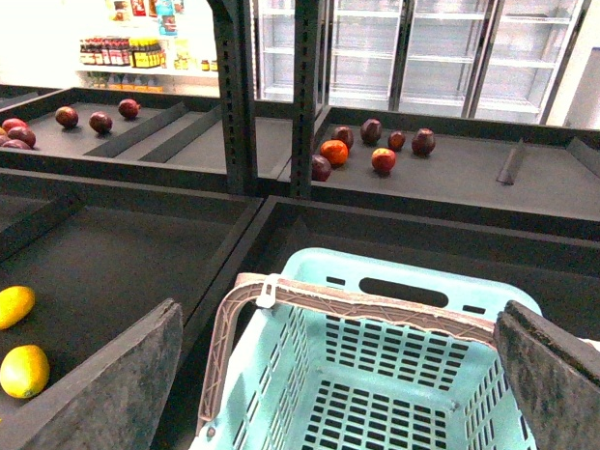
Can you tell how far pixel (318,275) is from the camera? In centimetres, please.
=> 49.5 centimetres
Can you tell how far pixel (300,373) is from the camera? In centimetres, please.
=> 49.5 centimetres
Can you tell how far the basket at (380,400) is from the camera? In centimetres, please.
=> 52.7 centimetres
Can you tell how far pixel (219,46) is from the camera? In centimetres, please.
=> 73.8 centimetres
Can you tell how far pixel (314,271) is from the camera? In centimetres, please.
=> 49.1 centimetres
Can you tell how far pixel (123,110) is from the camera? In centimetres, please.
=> 158.0 centimetres
